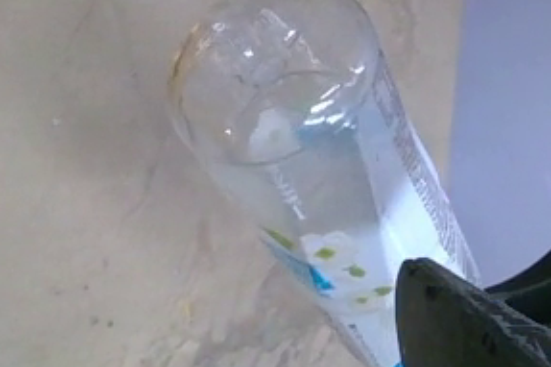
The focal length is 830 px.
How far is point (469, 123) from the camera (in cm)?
80.7
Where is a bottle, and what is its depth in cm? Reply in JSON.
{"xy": [283, 97], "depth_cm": 23.2}
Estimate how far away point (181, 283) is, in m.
0.479
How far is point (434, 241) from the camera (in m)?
0.273
